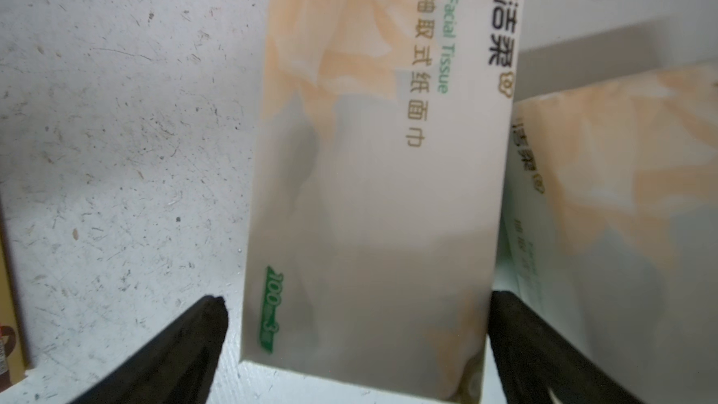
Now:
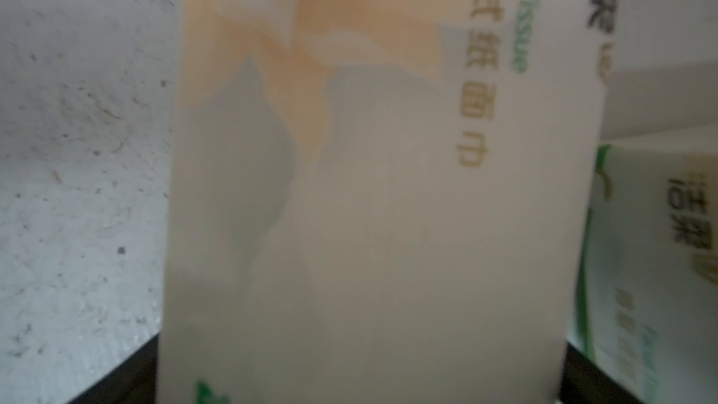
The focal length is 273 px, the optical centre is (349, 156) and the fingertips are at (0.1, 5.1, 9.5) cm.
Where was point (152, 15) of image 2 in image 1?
[188, 68]
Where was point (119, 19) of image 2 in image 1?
[170, 73]
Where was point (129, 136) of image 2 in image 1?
[179, 145]
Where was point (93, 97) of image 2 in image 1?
[158, 123]
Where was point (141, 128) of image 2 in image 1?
[185, 139]
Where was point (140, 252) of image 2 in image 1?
[189, 220]
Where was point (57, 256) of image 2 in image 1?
[142, 225]
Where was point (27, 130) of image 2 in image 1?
[125, 148]
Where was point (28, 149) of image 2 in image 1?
[125, 159]
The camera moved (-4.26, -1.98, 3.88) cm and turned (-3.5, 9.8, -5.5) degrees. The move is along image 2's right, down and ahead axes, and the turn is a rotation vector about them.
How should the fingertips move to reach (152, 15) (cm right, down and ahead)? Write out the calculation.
Same point in image 1: (188, 68)
Lens distortion: small
Corrected for the turn = (188, 68) rotated by (3.5, -9.8, 5.5) degrees = (124, 16)
Parallax in x = 124 - 152 = -28 px
Pixels from centre = 124 - 349 = -225 px
Depth = (focal length · move right - pixels from centre · move ahead) / parallax = (273 · (-4.26) - (-225) · 3.88) / (-28) = (-1162.98 - (-873)) / (-28) = -289.98 / (-28) = 10.4 cm
Right of the camera ≈ -7.5 cm
Down from the camera ≈ -5.0 cm
From the fingertips = (right, down, depth) - fingertips = (-7.5, -5.0, 10.4) - (0.1, 5.1, 9.5) = (-7.6, -10.1, 0.9) cm
Between the fingers? no
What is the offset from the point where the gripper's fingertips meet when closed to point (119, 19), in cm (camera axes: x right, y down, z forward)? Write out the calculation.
Same point in image 1: (170, 73)
Lens distortion: small
Corrected for the turn = (170, 73) rotated by (3.5, -9.8, 5.5) degrees = (100, 19)
Parallax in x = 100 - 119 = -19 px
Pixels from centre = 100 - 349 = -249 px
Depth = (focal length · move right - pixels from centre · move ahead) / parallax = (273 · (-4.26) - (-249) · 3.88) / (-19) = (-1162.98 - (-966.12)) / (-19) = -196.86 / (-19) = 10.4 cm
Right of the camera ≈ -8.8 cm
Down from the camera ≈ -4.9 cm
From the fingertips = (right, down, depth) - fingertips = (-8.8, -4.9, 10.4) - (0.1, 5.1, 9.5) = (-8.9, -10.0, 0.9) cm
Between the fingers? no
